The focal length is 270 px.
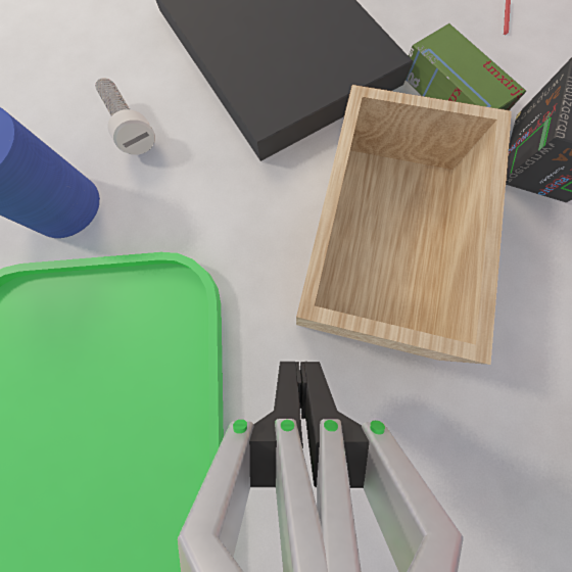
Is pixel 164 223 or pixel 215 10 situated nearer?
pixel 164 223

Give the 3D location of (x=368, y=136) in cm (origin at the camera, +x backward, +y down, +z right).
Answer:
(-19.6, -10.9, 6.0)

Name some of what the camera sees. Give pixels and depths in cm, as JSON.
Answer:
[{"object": "tray", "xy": [412, 227], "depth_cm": 19.7}, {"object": "box", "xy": [544, 141], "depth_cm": 16.9}, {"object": "cylinder", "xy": [42, 184], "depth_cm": 16.8}, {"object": "bolt", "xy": [125, 123], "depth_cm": 19.4}]

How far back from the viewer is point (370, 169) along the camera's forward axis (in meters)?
0.209

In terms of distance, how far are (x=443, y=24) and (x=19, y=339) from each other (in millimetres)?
432

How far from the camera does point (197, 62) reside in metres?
0.231

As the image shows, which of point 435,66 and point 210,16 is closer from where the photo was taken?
point 435,66

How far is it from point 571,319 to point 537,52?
0.759ft

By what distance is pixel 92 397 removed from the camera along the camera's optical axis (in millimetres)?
178

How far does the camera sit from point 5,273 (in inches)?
7.52

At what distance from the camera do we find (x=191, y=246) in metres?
0.203

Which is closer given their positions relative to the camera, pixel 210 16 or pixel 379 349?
pixel 379 349

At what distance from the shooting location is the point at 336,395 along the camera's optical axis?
0.576 feet

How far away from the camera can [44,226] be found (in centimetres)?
18.9

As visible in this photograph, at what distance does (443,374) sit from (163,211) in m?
0.233

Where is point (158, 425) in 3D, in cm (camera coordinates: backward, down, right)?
(-17.2, 8.9, -8.2)

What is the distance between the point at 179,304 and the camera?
19.0 cm

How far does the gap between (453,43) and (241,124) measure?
0.569ft
